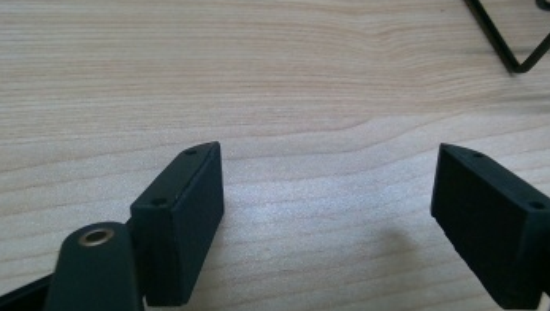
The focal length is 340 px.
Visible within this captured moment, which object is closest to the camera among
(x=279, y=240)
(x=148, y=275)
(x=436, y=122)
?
(x=148, y=275)

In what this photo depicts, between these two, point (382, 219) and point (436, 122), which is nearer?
point (382, 219)

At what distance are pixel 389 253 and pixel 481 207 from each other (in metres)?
0.038

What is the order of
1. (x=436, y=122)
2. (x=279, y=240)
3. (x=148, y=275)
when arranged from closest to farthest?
(x=148, y=275) → (x=279, y=240) → (x=436, y=122)

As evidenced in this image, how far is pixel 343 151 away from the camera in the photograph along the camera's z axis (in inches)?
4.90

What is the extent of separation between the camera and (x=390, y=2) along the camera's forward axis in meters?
0.171

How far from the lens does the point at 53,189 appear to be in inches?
4.33

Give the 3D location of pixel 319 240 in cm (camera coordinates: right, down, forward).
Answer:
(1.4, 2.6, 10.7)

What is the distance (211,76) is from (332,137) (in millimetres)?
53

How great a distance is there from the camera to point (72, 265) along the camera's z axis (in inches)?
2.30

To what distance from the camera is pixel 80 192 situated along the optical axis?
0.110 meters

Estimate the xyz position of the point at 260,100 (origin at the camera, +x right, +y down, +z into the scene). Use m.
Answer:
(-0.005, -0.021, 0.133)

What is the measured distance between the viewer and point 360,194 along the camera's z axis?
11.6 cm

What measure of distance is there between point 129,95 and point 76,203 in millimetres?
43

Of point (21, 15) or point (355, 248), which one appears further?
point (21, 15)

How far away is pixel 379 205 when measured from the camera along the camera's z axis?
4.51 inches

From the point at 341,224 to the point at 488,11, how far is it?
0.149 metres

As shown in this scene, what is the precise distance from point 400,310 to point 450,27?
5.42 inches

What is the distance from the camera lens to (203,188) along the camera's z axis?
0.264ft

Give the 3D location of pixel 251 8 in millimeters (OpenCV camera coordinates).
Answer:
(-11, -69, 160)

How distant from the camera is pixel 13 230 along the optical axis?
0.338 ft

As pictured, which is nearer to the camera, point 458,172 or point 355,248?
point 458,172

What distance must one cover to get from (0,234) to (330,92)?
0.117 meters
